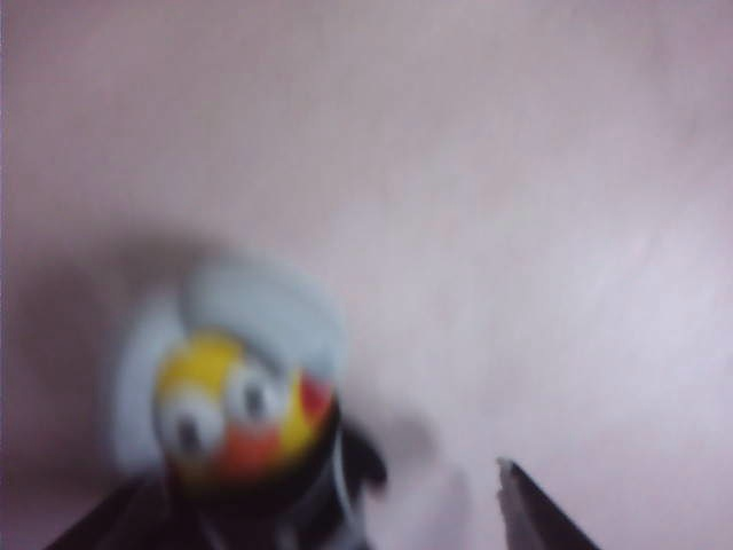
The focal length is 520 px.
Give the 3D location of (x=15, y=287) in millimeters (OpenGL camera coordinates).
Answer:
(-66, -2, -95)

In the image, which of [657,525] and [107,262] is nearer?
[107,262]

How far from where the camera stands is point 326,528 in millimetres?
80

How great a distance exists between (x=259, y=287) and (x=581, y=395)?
0.075 m

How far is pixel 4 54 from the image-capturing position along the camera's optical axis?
0.090 m

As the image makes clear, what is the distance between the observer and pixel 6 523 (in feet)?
0.326

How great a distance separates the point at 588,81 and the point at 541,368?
0.202ft

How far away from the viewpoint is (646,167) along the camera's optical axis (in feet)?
0.372

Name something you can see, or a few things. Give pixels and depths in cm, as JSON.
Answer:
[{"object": "glossy black-white-yellow striped plastic doll", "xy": [234, 417], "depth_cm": 8.2}]

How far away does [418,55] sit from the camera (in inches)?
4.02

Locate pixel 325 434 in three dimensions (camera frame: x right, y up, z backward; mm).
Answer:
(-9, -28, -91)

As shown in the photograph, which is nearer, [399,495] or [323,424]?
[323,424]

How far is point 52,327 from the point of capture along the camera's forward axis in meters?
0.097

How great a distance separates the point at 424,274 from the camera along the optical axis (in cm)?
10.8

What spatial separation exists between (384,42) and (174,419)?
3.06 inches

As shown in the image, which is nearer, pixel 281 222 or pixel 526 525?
pixel 526 525

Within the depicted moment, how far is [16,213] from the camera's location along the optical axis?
3.69 inches
